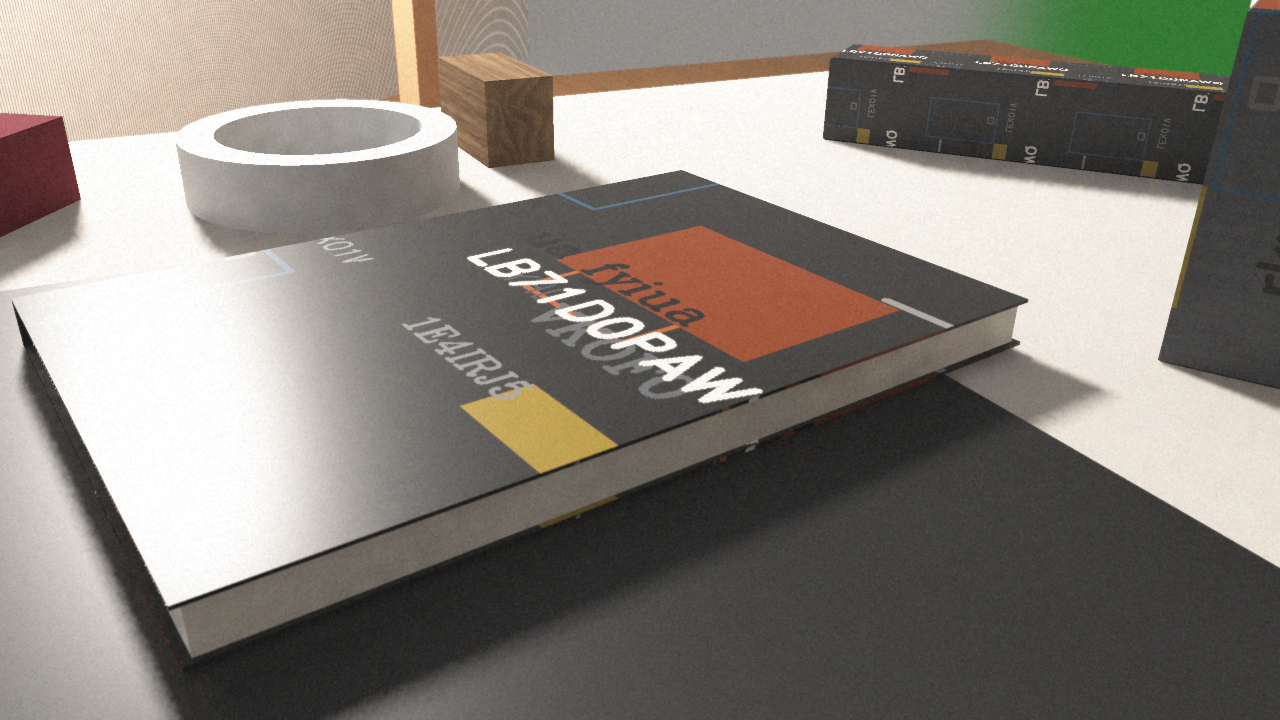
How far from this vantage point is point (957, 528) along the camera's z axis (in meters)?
0.208

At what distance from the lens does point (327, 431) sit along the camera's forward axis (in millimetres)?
212

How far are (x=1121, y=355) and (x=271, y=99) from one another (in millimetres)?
3873

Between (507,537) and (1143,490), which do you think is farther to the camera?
(1143,490)

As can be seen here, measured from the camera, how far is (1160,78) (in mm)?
444

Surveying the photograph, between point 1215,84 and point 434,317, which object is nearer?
point 434,317

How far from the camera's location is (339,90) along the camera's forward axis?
4.059 m

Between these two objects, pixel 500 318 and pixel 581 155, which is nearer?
pixel 500 318

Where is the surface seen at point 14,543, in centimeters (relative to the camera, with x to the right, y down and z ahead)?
(-11.8, 3.5, 19.9)

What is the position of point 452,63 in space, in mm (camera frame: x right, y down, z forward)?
(-82, -129, 459)

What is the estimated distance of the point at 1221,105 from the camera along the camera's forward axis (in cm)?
42.1

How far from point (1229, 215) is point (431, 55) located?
1814 millimetres

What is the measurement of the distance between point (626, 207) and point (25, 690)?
0.228 meters

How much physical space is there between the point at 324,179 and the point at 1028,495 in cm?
25.0

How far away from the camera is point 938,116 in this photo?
0.467 metres

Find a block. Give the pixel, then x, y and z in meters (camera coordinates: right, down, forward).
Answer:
(498, 108), at (-0.058, -0.103, 0.432)

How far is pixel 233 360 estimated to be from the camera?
240 mm

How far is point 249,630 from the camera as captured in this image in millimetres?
175
